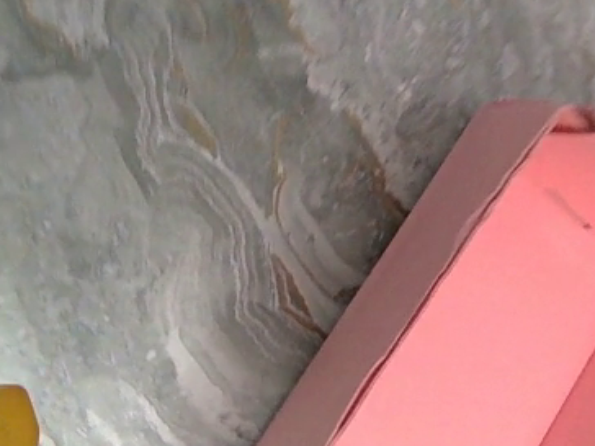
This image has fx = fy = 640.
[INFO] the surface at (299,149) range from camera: 17 cm
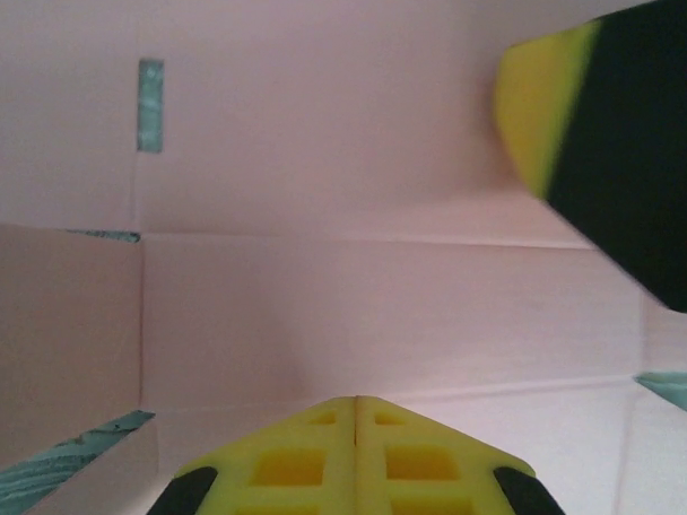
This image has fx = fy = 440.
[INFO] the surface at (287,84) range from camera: 11 cm
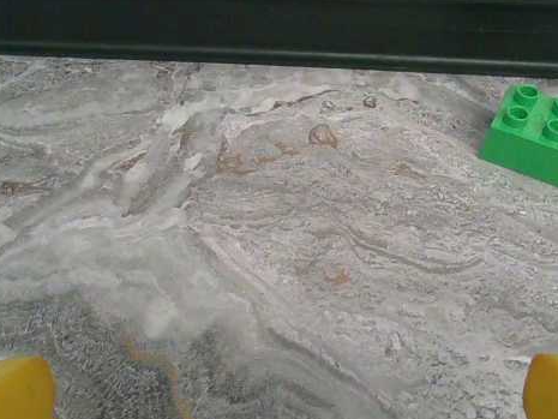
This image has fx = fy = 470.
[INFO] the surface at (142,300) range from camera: 17 cm
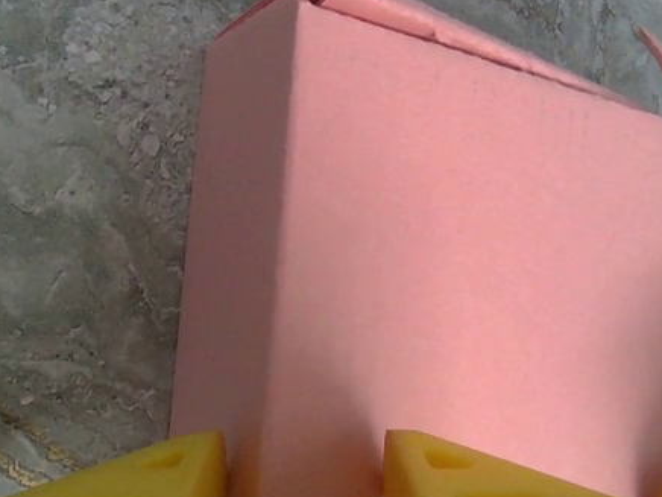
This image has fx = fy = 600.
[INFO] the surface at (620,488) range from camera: 13 cm
